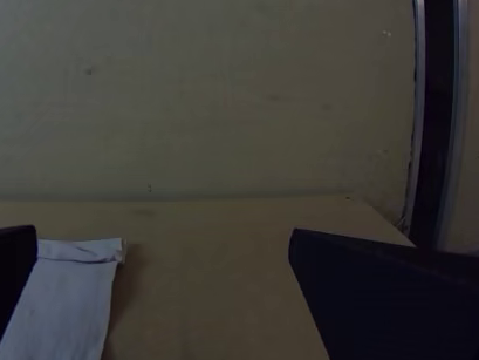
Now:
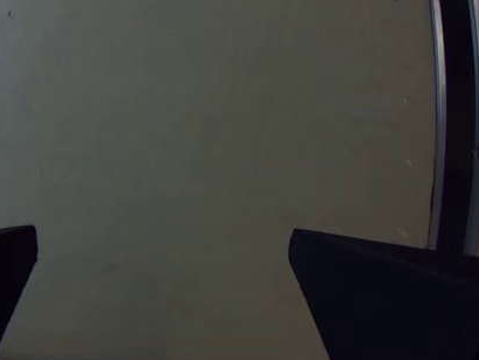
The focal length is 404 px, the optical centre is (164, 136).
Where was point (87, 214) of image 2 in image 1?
[65, 18]
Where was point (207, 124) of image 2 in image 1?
out of view
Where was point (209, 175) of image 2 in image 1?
out of view
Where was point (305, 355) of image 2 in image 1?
[303, 168]
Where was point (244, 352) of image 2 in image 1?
[237, 162]
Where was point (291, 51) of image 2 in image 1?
out of view
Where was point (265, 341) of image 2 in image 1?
[258, 148]
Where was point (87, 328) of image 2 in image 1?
[69, 147]
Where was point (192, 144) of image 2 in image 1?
out of view
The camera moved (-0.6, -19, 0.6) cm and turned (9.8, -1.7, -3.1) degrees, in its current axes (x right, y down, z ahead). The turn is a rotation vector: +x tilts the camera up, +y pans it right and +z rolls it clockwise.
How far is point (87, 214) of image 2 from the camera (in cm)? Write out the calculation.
In image 1: (65, 18)
Lens distortion: too large to triangulate
Depth by eye ≈ 55.9 cm
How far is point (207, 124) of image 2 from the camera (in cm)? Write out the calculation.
In image 1: out of view, so can't triangulate
Depth by eye ≈ 54.4 cm
